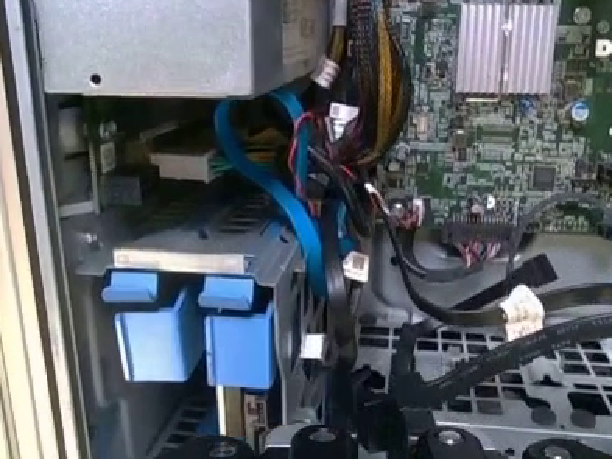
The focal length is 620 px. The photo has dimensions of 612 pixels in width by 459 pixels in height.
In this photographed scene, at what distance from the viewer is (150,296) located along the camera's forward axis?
19.7cm

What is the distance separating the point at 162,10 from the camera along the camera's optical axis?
0.163 meters

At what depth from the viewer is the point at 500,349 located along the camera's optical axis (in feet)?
0.626

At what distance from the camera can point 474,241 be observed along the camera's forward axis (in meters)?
0.312

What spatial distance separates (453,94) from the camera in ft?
0.968

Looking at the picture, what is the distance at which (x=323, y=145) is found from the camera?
0.806ft

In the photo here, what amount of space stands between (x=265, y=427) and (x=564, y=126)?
0.648ft

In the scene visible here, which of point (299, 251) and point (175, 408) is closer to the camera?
point (299, 251)

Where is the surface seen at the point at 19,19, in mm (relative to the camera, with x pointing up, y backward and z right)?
(57, -166, -78)

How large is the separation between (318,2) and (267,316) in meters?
0.142

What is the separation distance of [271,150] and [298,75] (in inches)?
1.70

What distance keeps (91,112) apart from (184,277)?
0.205 ft

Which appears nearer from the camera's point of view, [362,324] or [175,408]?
[175,408]

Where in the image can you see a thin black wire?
[340, 310]

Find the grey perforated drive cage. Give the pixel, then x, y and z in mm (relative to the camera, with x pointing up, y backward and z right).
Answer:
(572, 386), at (-74, -289, 126)

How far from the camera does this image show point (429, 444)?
0.109 metres

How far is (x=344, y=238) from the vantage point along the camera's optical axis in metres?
0.253

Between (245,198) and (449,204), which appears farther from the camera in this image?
(449,204)

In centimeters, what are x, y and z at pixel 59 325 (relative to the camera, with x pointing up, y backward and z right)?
(-3.0, -19.7, -7.7)
